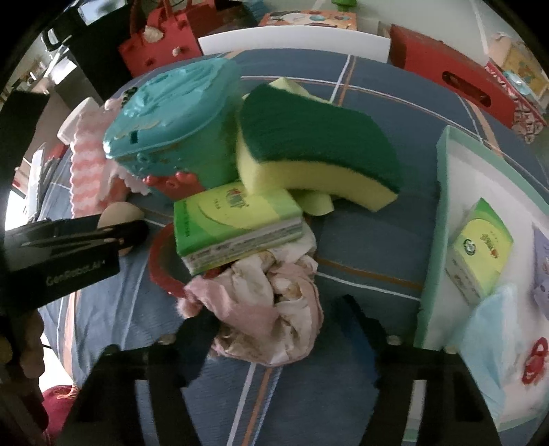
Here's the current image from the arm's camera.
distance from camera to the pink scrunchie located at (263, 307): 9.5 centimetres
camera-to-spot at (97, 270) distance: 8.1 centimetres
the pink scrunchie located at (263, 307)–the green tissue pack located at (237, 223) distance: 4.1 centimetres
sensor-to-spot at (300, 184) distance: 10.7 centimetres
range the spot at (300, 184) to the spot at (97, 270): 11.9 centimetres
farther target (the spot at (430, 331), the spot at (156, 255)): The spot at (156, 255)
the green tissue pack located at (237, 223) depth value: 9.7 centimetres
